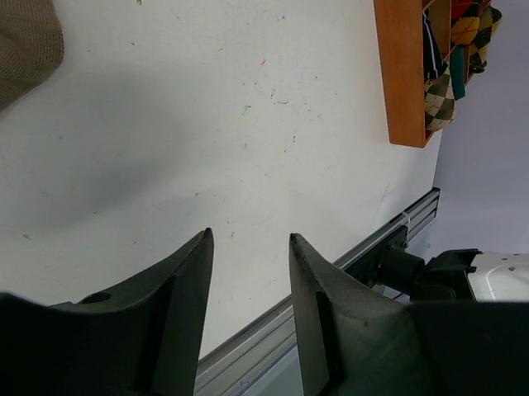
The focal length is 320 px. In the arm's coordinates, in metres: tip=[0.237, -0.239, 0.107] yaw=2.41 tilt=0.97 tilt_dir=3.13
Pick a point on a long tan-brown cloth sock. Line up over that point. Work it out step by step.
Long tan-brown cloth sock: at (31, 45)
Going straight down, the gripper lands at: (146, 195)
Offset right in the picture ≈ -0.054 m
Offset up in the picture ≈ 0.083 m
Picture right, in the arm's axes = (cos(yaw), sin(yaw)) = (cos(2.41), sin(2.41)) = (-0.744, 0.668)
Picture up, in the arm's axes = (-sin(yaw), cos(yaw)) = (-0.668, -0.744)
Move = offset right × picture right + offset up × picture up = -0.054 × (-0.744, 0.668) + 0.083 × (-0.668, -0.744) = (-0.015, -0.098) m
Goal = tip + move = (0.237, -0.239) + (-0.015, -0.098) = (0.222, -0.337) m
Distance to move = √((-0.015)² + (-0.098)²) = 0.099 m
Already lined up (within 0.02 m)? 0.099 ≥ 0.02, so no
